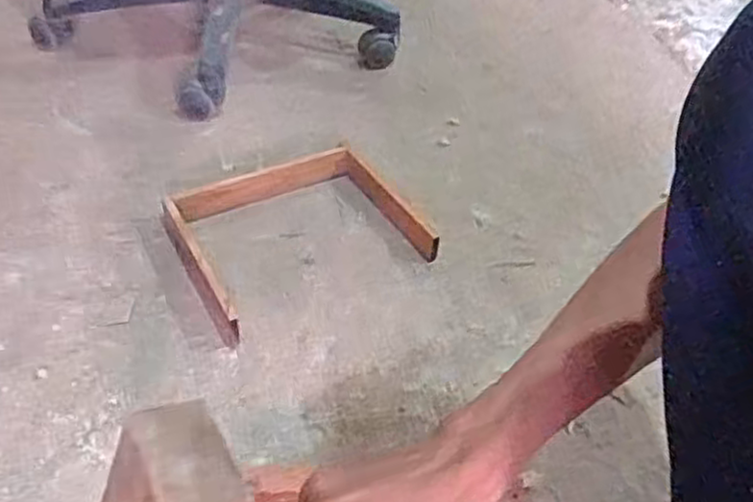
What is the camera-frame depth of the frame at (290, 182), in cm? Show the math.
Opposite edges: (196, 291), (407, 200)
Physical span across the line of sight ≈ 25.2 cm
Apparent span = √((407 - 196)² + (291 - 200)²) = 230 px
Focal length ≈ 740 px
Depth = focal length · physical span / apparent span = 740 · 25.2 / 230 = 81.1 cm
